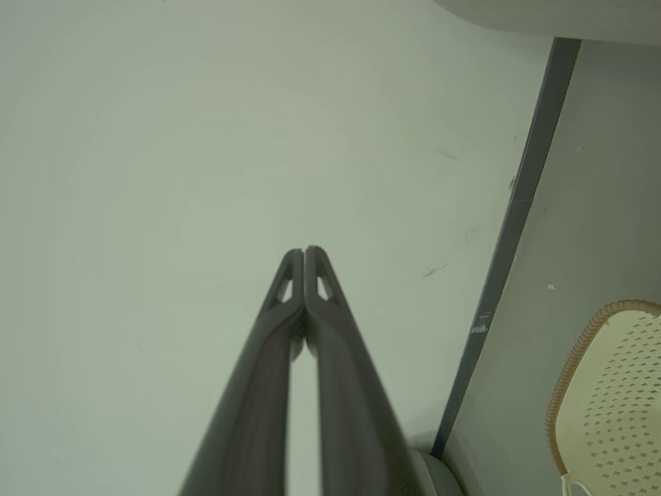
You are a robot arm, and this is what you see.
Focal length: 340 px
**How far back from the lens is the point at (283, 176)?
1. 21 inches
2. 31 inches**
1. 21 inches

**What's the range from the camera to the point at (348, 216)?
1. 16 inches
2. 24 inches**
2. 24 inches

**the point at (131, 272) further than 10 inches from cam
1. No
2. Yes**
2. Yes

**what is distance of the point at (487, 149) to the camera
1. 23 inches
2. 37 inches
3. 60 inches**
1. 23 inches

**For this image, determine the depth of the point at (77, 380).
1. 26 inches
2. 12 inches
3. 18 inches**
1. 26 inches

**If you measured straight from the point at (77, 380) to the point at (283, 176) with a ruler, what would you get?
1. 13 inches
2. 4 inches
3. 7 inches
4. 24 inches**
4. 24 inches

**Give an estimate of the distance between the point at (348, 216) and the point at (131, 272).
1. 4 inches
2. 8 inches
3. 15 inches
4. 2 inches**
3. 15 inches

